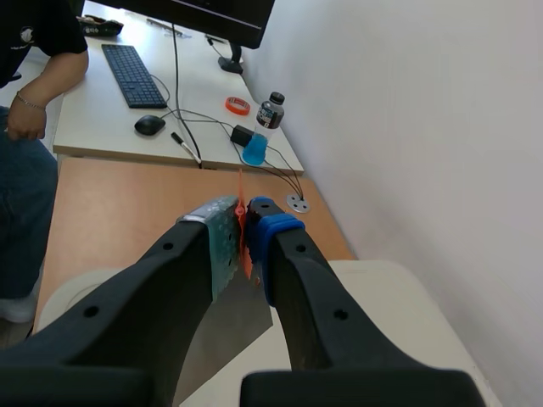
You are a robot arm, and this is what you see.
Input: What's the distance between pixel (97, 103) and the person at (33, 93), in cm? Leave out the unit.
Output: 15
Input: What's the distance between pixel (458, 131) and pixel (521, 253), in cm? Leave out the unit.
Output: 25
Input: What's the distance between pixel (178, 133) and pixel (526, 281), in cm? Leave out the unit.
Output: 88
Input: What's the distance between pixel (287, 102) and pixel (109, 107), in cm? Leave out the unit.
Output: 59
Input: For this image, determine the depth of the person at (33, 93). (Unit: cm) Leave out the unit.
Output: 82
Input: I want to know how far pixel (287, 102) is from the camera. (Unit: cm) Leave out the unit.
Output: 121
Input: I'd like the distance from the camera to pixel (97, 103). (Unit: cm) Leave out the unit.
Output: 92
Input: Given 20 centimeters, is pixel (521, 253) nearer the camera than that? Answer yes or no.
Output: no
